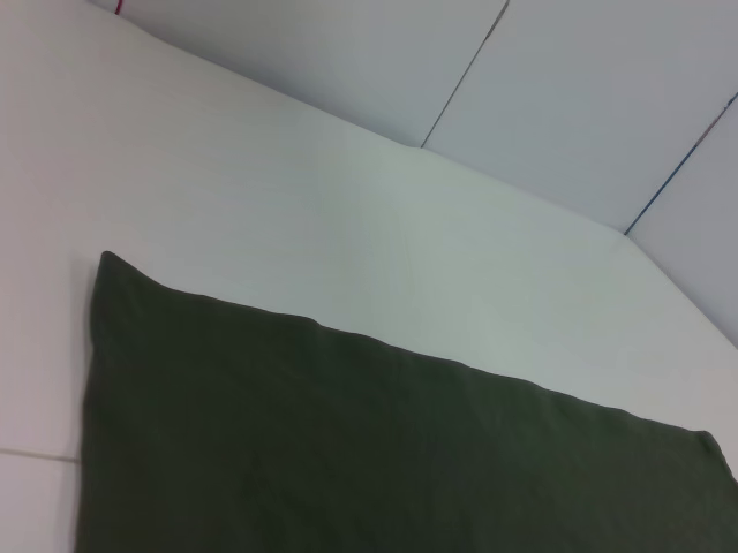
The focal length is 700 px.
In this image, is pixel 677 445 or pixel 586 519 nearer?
pixel 586 519

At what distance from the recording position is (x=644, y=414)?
23.28 inches

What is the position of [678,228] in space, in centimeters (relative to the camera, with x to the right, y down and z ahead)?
(45.2, -7.5, 101.1)

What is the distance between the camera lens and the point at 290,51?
758 mm

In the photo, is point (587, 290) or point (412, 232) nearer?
point (412, 232)

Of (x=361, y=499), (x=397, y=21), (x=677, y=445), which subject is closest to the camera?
(x=361, y=499)

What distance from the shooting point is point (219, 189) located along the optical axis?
0.530 metres

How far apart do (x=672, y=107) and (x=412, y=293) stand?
60.4cm

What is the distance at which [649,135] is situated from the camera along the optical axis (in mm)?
973

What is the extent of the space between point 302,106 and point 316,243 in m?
0.292

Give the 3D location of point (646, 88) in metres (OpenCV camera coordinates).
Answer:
(0.370, -0.252, 0.924)

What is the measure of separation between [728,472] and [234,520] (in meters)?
0.450

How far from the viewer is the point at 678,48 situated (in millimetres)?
900

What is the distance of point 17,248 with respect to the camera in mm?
366

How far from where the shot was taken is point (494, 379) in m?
0.495

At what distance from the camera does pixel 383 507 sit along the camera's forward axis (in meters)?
0.345

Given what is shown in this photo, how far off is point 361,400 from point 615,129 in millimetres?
699

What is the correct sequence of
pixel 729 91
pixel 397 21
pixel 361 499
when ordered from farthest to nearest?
1. pixel 729 91
2. pixel 397 21
3. pixel 361 499

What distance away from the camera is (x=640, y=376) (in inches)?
25.92

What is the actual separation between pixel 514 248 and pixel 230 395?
48.2 centimetres

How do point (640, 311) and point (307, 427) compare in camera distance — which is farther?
point (640, 311)

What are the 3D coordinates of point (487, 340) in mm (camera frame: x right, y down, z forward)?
(99, 47, 555)

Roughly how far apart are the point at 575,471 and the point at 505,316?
0.585ft
